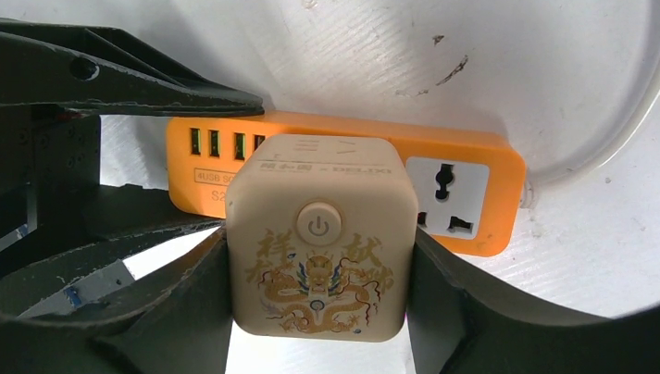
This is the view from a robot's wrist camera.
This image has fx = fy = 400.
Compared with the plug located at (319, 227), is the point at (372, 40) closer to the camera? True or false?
False
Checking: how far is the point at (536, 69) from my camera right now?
6.9 in
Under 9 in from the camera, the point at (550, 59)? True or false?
True
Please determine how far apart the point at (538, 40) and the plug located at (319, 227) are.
5.2 in
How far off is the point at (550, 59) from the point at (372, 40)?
3.1 in
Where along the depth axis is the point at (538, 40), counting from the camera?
6.7 in
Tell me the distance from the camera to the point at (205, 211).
7.5 in
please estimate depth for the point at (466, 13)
6.8 in
